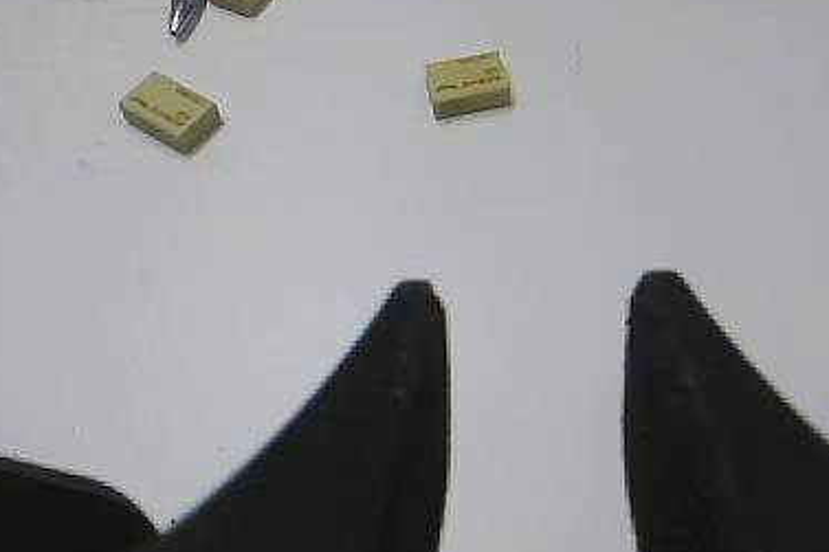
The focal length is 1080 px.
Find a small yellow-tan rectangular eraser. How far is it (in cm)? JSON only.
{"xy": [163, 108], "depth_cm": 41.4}
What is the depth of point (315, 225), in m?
0.395
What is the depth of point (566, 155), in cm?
41.5
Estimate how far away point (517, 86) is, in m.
0.437
